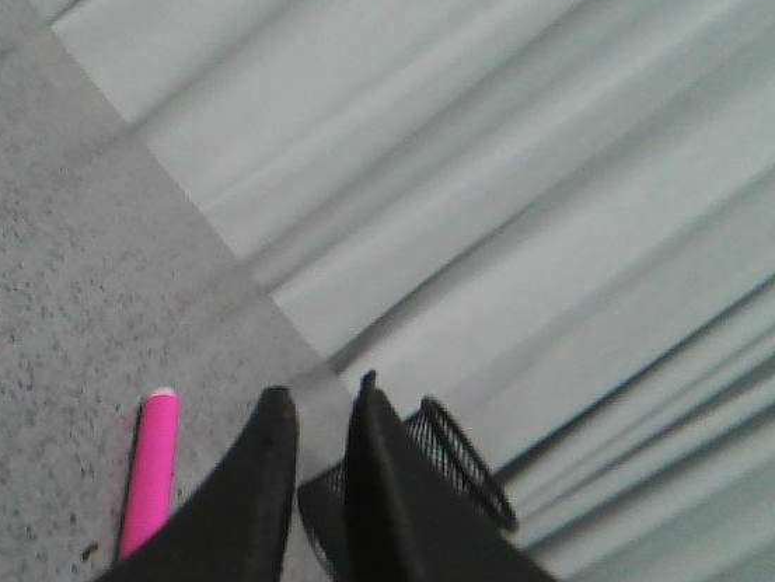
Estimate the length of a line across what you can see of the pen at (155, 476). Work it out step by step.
Physical size ≈ 1.6 cm
Opposite edges: (131, 472), (172, 479)
Size in the image = √((172 − 131)² + (479 − 472)²) = 42 px
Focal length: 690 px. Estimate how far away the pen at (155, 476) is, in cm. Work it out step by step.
Depth = focal length × physical size / size in the image = 690 × 1.6 / 42 = 26.3 cm
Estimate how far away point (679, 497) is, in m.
0.74
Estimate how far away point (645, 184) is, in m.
0.65
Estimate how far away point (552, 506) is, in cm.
76.1
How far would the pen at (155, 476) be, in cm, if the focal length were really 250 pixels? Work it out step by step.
Depth = focal length × physical size / size in the image = 250 × 1.6 / 42 = 9.5 cm
